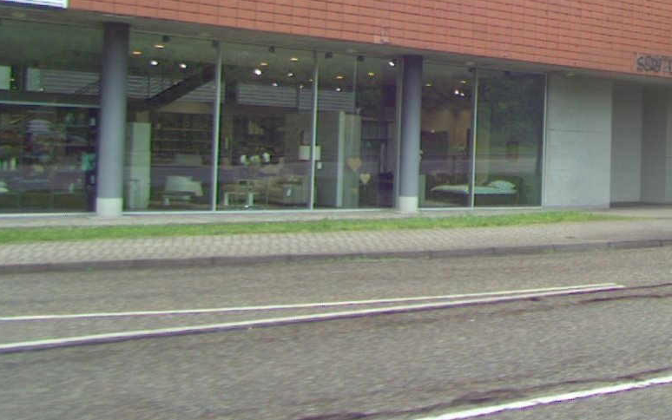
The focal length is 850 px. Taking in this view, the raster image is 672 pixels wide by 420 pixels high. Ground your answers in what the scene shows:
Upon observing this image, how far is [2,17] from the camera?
2037cm

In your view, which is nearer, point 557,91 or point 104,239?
point 104,239

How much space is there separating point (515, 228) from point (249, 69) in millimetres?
20068

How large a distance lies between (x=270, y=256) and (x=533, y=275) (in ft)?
13.0

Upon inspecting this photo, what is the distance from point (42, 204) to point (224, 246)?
27.8 feet

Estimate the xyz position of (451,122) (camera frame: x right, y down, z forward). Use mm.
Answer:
(4728, -3395, 34485)

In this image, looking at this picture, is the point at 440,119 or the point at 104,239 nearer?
the point at 104,239

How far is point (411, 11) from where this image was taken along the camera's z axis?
20748 mm

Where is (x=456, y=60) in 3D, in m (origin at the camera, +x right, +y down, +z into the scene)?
(3.52, -4.23, 24.78)

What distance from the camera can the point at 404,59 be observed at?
22525 millimetres

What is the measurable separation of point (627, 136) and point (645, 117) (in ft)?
3.28

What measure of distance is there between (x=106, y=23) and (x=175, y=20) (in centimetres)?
139

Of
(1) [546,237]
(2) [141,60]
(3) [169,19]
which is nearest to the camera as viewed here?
(1) [546,237]

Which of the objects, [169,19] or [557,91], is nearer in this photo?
[169,19]

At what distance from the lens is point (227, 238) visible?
1328 cm

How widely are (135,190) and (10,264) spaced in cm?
1026

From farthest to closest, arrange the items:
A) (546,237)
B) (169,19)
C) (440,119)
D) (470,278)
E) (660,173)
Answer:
1. (440,119)
2. (660,173)
3. (169,19)
4. (546,237)
5. (470,278)

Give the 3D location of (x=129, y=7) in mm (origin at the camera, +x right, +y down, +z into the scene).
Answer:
(-4074, -3937, 17834)

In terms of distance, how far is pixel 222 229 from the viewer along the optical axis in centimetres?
1403

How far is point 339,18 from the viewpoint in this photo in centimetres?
1984

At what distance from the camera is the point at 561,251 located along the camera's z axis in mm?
11899

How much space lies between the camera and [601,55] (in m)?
23.7

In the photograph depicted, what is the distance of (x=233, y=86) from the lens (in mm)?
34206
